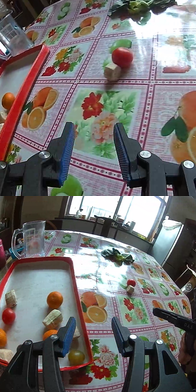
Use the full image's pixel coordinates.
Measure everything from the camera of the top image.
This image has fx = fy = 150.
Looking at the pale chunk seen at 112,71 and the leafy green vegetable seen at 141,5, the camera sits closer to the pale chunk.
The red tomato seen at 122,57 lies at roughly 8.2 in from the camera.
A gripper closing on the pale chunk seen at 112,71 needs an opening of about 1.0 in.
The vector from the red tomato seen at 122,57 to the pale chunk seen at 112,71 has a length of 1.1 in.
